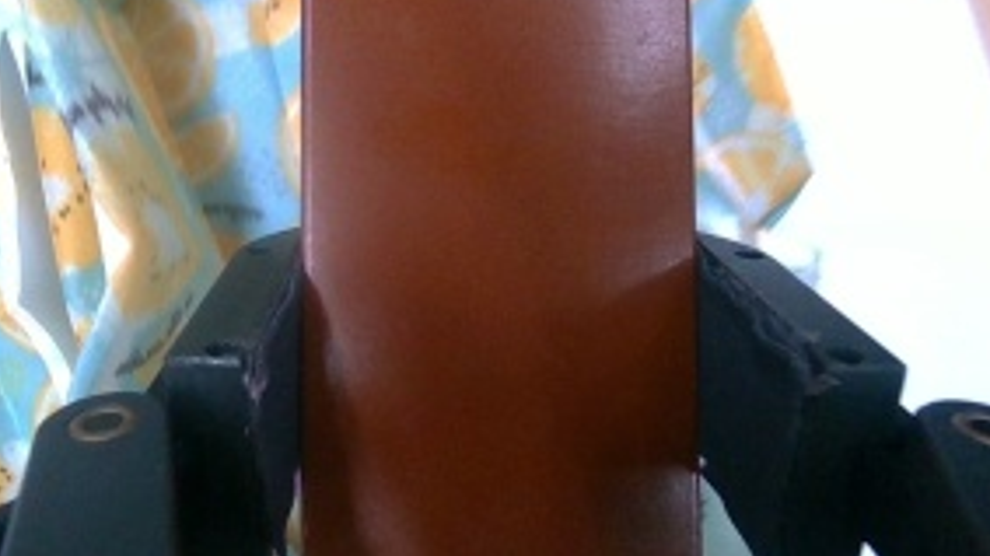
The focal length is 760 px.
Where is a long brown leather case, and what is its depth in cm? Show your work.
Location: (498, 459)
Edge pixels: (306, 223), (690, 223)
Size in pixels = 690 − 306 = 384 px
True size ≈ 4.6 cm
Depth = focal length × true size ÷ size in pixels = 760 × 4.6 ÷ 384 = 9.1 cm
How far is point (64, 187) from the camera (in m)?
0.21
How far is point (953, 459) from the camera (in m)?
0.06
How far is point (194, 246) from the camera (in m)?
0.19
